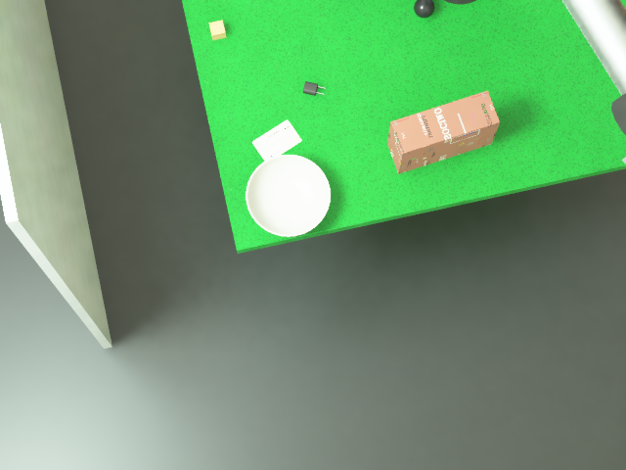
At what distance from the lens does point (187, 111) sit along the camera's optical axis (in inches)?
148.21

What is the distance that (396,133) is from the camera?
2.931 meters

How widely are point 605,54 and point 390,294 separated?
118.4cm

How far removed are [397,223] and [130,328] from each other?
68.7 cm

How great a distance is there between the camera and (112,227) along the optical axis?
3694 mm

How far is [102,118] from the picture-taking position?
3.759 m

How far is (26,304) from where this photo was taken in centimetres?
364.8

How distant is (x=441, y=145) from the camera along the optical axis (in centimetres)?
295.7

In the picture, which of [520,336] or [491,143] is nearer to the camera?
[491,143]

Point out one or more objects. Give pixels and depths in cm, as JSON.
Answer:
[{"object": "block", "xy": [217, 29], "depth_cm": 310.2}, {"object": "bowl", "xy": [288, 195], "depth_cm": 304.4}]

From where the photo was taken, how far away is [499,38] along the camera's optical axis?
3.128m

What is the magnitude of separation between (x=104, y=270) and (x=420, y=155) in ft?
3.348

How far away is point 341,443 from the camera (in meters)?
3.571

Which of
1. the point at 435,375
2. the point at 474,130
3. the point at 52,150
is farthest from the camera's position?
the point at 435,375

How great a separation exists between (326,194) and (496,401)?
0.852 meters

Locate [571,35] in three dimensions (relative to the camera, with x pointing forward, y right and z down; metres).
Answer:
(3.130, 0.529, -0.407)

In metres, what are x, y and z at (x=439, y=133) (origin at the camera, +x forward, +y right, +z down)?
(2.931, 0.242, -0.194)

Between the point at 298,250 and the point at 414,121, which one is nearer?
the point at 414,121
